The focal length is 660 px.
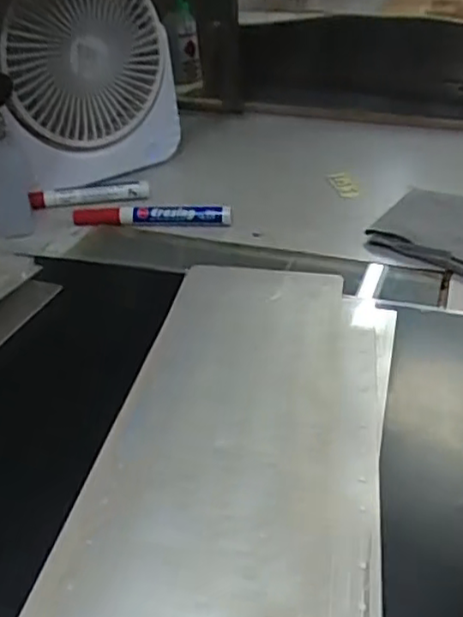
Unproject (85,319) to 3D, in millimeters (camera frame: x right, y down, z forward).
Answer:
(-111, 8, 501)

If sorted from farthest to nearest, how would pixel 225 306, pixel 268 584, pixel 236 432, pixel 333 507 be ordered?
1. pixel 225 306
2. pixel 236 432
3. pixel 333 507
4. pixel 268 584

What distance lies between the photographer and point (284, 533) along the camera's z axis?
0.298 m

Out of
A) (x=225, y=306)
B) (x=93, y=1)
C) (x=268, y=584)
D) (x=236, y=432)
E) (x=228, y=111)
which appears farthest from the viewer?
(x=228, y=111)

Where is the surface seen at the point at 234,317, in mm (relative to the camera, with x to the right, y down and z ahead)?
(2, 6, 448)

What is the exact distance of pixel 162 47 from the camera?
64.5 cm

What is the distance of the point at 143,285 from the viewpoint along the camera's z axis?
517 millimetres

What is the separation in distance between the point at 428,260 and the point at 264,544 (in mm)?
287

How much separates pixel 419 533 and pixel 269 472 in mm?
223

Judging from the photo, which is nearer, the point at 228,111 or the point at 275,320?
the point at 275,320

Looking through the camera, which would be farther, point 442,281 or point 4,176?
point 4,176

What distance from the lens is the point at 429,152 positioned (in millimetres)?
788

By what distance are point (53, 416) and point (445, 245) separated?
0.326m

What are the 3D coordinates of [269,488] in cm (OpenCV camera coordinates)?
(1.8, 8.7, 32.0)

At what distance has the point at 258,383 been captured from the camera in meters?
0.395

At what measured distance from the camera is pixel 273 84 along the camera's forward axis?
923 mm

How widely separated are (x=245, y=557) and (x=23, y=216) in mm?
389

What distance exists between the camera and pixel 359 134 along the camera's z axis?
2.671 feet

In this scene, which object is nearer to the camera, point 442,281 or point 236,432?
point 236,432

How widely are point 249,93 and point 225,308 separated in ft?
2.077

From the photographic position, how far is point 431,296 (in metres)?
0.469

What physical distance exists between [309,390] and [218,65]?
28.70 inches

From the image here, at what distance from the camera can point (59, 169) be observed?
25.24 inches
